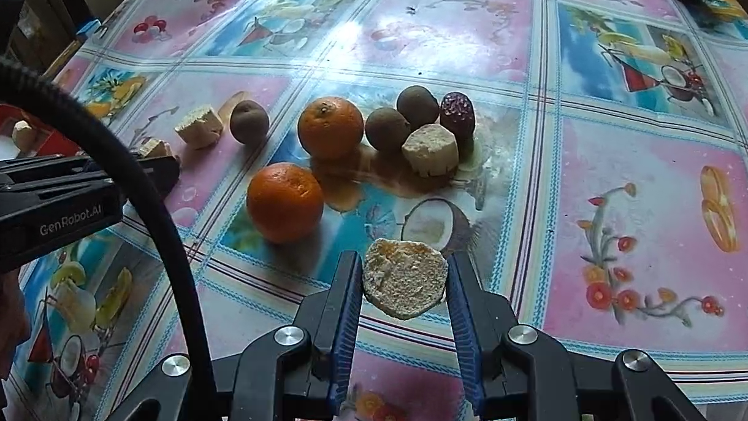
<question>With only the camera's flash as light, would the brown round fruit at (385,127) receive more flash light than the rounder pale chunk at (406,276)?</question>
<answer>no</answer>
<question>To make 'the brown round fruit at (385,127) is ___ the camera than the rounder pale chunk' false, which would you put in the blank, closer to or farther from?</question>
<answer>closer to</answer>
<question>Measuring in pixels up from the bottom edge of the photo, is the brown round fruit at (385,127) at a lesser height than the rounder pale chunk?</question>
<answer>no</answer>
